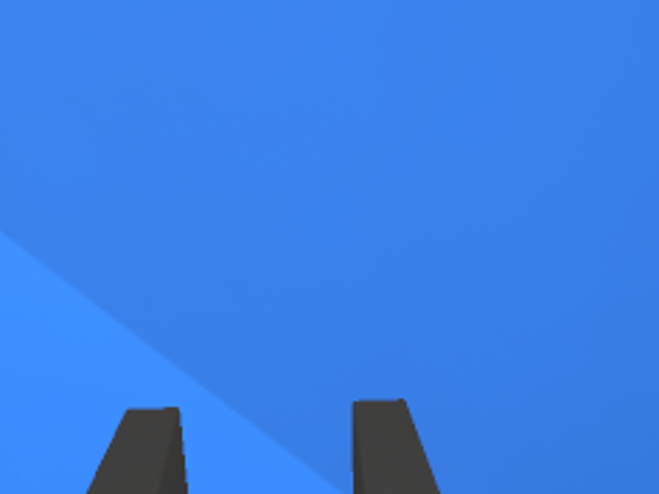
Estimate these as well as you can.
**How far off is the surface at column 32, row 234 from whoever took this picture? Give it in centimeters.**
20.5

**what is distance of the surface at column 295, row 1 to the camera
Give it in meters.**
0.191

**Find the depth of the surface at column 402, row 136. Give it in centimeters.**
20.1

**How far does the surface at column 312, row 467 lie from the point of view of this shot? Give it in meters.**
0.230

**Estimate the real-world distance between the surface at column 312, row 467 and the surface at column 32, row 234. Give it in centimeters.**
9.2

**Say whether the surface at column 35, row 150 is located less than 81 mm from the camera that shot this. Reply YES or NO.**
NO

